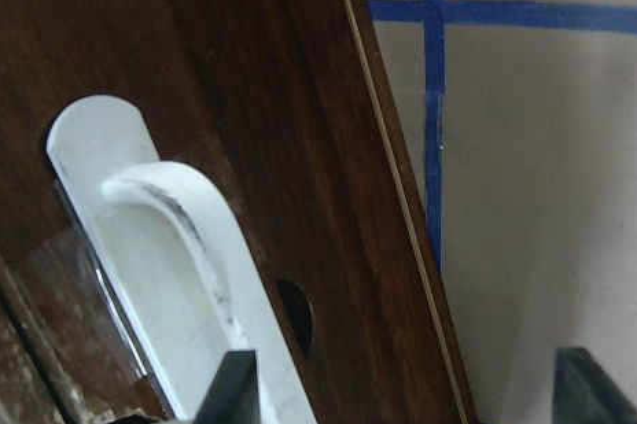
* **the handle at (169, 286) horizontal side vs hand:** Left
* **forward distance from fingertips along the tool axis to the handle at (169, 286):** 2.6cm
